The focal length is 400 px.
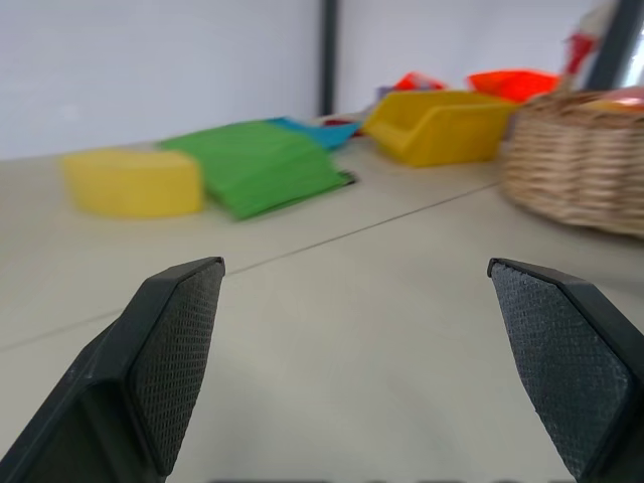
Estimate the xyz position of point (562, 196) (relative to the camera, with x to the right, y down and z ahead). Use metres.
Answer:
(0.215, -0.042, 0.351)

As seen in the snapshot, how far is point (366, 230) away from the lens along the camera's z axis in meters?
0.35

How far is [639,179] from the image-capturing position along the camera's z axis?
0.31 m

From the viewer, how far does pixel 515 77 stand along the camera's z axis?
0.63 meters

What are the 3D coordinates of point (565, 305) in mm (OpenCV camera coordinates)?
(45, 12, 72)

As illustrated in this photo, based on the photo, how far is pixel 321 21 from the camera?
879mm

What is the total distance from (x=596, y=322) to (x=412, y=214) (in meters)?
0.32

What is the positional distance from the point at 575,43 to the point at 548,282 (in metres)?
0.34

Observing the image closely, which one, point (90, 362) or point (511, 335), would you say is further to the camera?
point (511, 335)

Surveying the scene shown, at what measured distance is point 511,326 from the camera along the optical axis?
9.1 cm

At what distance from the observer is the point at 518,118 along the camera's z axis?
0.39 m

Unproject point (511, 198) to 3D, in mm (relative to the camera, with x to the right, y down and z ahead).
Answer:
(206, -48, 429)

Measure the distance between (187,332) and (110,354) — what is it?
0.02m

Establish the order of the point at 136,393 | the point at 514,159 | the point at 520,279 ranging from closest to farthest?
the point at 136,393
the point at 520,279
the point at 514,159

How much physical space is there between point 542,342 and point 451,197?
365 millimetres

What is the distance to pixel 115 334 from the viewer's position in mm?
64

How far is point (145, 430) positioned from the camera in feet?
0.20

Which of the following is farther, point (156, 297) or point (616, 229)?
point (616, 229)

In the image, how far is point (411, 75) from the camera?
0.68 metres

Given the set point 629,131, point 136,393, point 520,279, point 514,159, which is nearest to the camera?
point 136,393

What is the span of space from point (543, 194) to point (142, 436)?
1.282ft

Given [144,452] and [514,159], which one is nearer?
[144,452]

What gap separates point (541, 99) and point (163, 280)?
410 millimetres
